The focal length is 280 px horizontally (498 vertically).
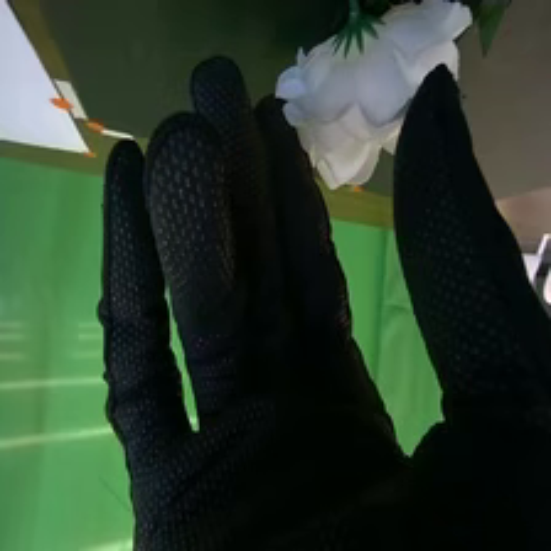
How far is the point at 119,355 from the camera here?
0.094 meters

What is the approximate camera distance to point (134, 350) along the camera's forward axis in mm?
94

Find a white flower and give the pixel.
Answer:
[367,87]
